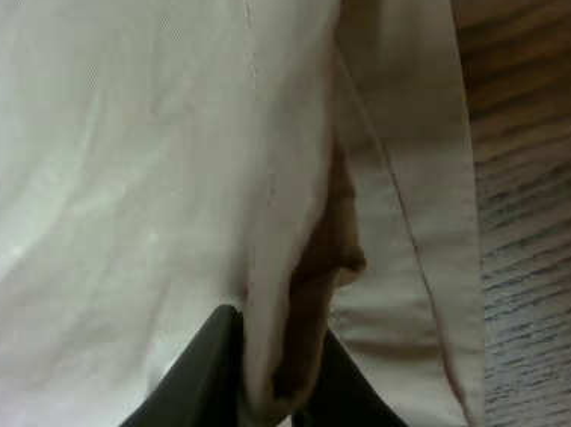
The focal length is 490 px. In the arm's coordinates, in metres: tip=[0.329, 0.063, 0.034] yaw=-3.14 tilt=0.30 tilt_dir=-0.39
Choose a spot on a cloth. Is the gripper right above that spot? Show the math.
Cloth: at (61, 49)
Going straight down, the gripper lands at: (303, 242)
Offset right in the image ≈ -0.072 m
Offset up in the image ≈ 0.048 m
Image right, in the arm's axes = (cos(yaw), sin(yaw)) = (cos(-3.14), sin(-3.14)) = (-1.000, -0.002)
Image up, in the arm's axes = (-sin(yaw), cos(yaw)) = (0.002, -1.000)
Move = offset right × image right + offset up × image up = -0.072 × (-1.000, -0.002) + 0.048 × (0.002, -1.000) = (0.072, -0.048) m
Goal = tip + move = (0.329, 0.063) + (0.072, -0.048) = (0.401, 0.015) m
Length of the move = √(0.072² + (-0.048)²) = 0.087 m
Lined up (within 0.02 m)? 0.087 ≥ 0.02, so no
